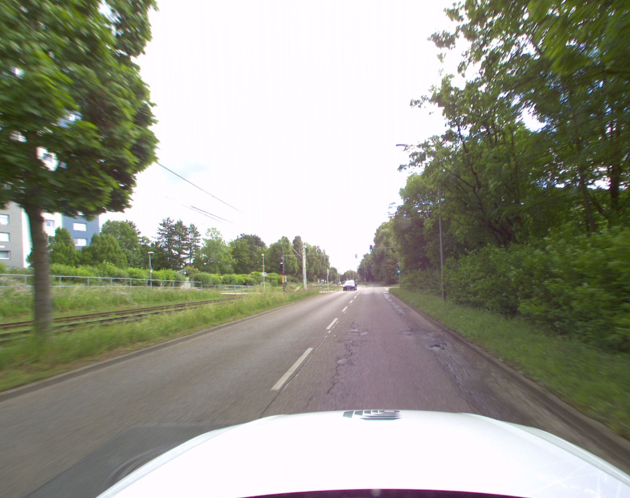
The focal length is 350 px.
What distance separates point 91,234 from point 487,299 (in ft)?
214

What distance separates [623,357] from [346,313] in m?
11.8

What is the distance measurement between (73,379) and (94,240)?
63.0 meters

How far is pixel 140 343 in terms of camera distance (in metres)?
8.50

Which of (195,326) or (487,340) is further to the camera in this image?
(195,326)

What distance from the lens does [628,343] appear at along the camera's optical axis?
4777 millimetres

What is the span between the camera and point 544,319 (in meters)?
6.64

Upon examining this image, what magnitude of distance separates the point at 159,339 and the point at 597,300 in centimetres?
963

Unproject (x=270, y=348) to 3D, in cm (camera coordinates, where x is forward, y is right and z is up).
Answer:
(794, -94, -224)

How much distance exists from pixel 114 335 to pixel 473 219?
47.0 ft

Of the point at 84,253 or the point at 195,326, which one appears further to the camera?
the point at 84,253

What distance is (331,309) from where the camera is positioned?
18.5 m

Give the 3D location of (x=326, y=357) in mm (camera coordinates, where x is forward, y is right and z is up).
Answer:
(6889, 273, -2158)

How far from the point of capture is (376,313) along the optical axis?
1496 cm

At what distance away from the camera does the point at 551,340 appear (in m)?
5.70

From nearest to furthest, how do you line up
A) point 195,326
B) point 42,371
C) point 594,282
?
point 594,282, point 42,371, point 195,326

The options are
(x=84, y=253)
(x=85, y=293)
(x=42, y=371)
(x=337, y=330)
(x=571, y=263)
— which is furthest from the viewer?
(x=84, y=253)

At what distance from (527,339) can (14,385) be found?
324 inches

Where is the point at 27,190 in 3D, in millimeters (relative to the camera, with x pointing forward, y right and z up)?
(8037, -5630, 1102)

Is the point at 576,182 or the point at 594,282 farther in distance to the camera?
the point at 576,182

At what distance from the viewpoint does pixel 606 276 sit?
17.6 ft

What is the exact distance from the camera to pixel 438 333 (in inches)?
358

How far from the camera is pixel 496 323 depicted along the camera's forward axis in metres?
7.95
